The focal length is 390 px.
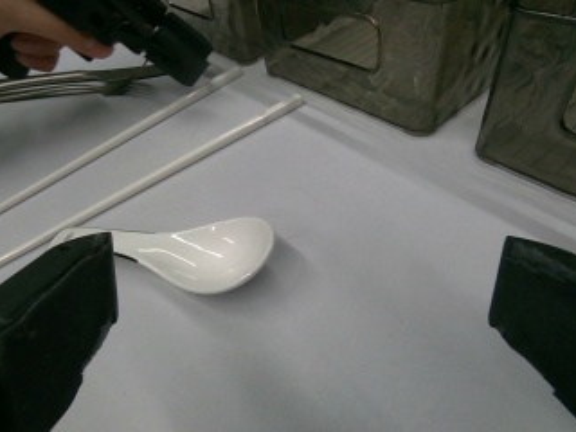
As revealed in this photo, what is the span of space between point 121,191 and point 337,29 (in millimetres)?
234

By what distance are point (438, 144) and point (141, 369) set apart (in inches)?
7.56

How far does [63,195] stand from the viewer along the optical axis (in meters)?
0.25

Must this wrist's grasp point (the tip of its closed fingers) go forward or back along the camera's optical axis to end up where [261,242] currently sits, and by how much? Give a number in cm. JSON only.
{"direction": "forward", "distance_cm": 5.9}

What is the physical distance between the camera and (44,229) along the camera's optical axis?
0.23m

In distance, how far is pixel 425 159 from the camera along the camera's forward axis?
220mm

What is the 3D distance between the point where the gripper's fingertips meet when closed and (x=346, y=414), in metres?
0.07

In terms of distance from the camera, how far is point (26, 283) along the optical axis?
0.06 m

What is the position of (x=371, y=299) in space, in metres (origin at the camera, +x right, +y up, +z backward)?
(0.035, -0.035, -0.167)

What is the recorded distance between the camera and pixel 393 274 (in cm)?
17.4

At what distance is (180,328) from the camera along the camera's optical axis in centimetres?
16.9

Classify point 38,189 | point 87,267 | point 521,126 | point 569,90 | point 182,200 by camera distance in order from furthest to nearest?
point 38,189
point 182,200
point 521,126
point 569,90
point 87,267

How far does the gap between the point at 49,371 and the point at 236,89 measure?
0.904 feet

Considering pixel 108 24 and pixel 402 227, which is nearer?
pixel 402 227

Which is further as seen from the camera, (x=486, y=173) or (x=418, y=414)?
(x=486, y=173)

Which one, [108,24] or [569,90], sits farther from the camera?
[108,24]

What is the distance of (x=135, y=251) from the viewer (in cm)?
18.5

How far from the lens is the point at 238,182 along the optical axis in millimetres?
230

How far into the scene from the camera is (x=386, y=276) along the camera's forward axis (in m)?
0.17

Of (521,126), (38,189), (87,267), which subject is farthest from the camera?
(38,189)

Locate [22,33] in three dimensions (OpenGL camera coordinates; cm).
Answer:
(-17.7, 12.2, -24.7)

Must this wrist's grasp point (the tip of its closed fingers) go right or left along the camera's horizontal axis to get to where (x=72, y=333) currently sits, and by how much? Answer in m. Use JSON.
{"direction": "left", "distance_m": 0.039}

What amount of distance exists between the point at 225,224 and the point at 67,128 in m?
0.21

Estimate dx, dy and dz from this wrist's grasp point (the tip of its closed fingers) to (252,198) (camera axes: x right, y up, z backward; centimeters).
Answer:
(-2.1, 1.6, -10.6)

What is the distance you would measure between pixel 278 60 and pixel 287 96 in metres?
0.03

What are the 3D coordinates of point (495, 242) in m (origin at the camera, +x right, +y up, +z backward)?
(0.091, -0.011, -0.177)

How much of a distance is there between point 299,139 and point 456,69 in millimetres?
95
